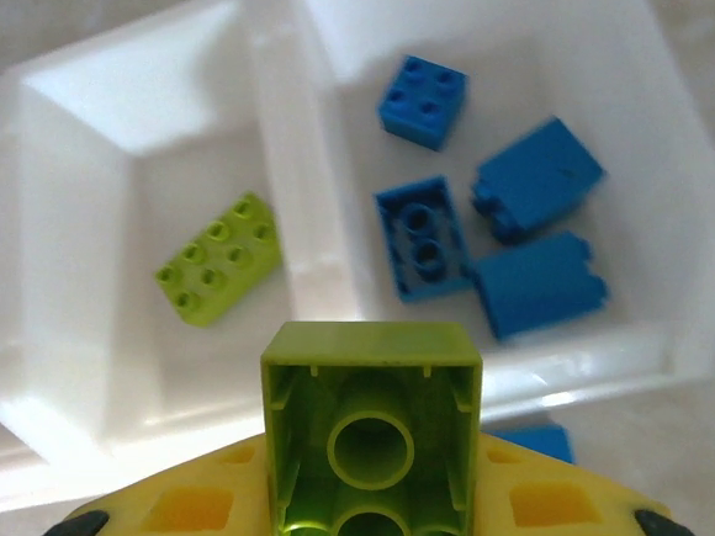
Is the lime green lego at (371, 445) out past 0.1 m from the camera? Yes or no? no
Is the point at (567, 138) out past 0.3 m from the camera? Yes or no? no
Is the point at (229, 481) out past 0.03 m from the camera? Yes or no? yes
